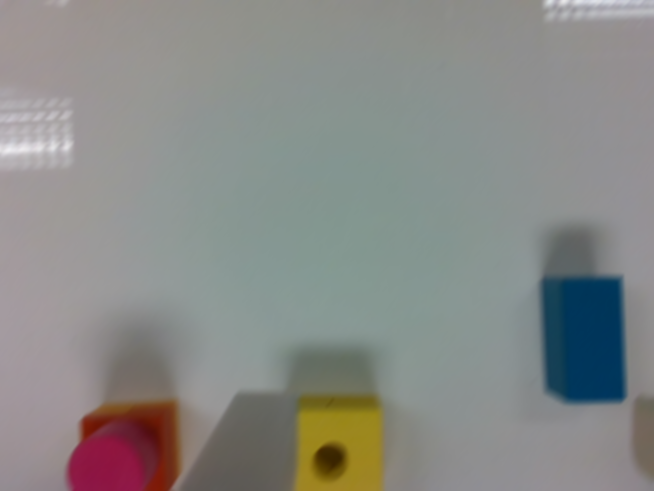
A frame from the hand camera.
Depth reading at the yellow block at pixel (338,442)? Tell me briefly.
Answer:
Close to 12.0 inches.
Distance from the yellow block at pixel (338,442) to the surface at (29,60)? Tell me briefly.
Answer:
Approximately 10.1 inches.
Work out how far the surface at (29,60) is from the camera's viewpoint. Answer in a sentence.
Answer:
I'd say 13.3 inches.
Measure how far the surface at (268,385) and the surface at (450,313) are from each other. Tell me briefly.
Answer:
4.1 inches
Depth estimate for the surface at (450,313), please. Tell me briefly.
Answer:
Roughly 13.1 inches.
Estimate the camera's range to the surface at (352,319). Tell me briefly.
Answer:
13.2 inches.
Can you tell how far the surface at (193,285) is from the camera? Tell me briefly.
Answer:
Close to 13.2 inches.
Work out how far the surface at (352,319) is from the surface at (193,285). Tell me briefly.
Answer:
About 3.4 inches apart.
